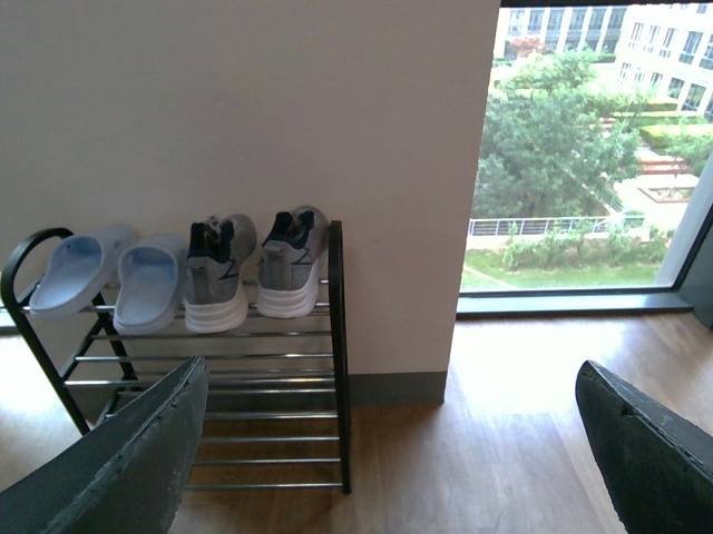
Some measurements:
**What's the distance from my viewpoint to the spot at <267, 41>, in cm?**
55.7

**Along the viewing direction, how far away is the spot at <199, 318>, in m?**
0.577

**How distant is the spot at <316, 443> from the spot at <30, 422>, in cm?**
66.5

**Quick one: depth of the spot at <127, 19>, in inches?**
21.0

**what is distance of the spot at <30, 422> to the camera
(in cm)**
100.2

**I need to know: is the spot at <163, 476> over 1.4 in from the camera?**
Yep

